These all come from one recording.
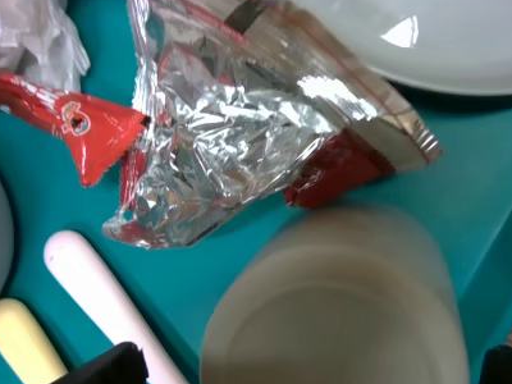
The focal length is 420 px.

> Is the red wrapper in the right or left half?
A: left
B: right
A
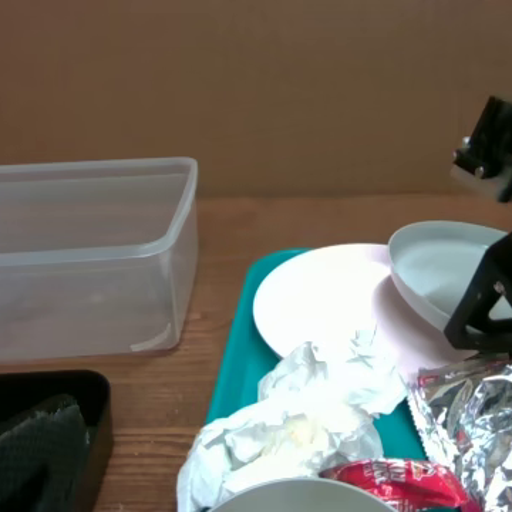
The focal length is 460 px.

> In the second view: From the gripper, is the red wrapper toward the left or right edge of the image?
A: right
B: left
A
